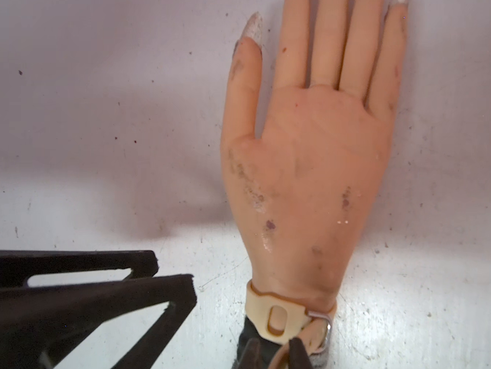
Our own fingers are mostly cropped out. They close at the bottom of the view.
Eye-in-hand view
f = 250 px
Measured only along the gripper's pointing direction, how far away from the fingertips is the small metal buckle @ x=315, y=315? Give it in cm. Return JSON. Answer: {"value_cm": 2.9}
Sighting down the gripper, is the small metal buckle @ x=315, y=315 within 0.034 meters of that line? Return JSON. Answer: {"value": true}
